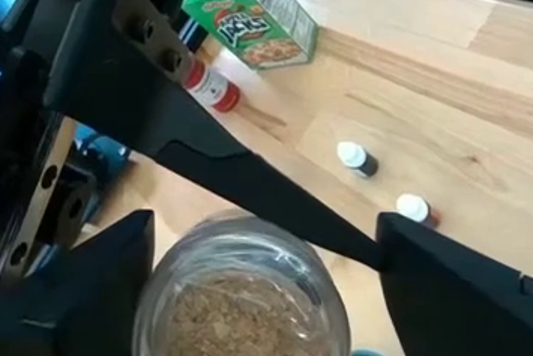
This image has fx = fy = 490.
depth of the jar @ <240, 329> ... 9 cm.
Up/down to aim the fingers at the jar @ <240, 329> (camera frame) ... Down.
